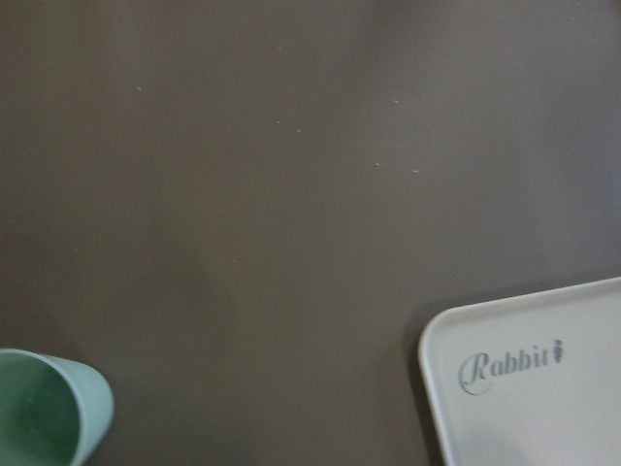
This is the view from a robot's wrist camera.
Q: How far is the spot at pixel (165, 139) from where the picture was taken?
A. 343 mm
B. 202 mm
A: A. 343 mm
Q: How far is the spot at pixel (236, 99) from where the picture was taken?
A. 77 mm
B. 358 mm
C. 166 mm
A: B. 358 mm
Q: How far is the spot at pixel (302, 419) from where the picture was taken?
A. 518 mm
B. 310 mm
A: B. 310 mm
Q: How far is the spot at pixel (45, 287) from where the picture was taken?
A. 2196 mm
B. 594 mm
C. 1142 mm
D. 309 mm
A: D. 309 mm
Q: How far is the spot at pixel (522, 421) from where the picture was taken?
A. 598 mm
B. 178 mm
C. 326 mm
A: C. 326 mm
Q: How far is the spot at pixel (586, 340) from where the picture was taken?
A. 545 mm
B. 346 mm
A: B. 346 mm
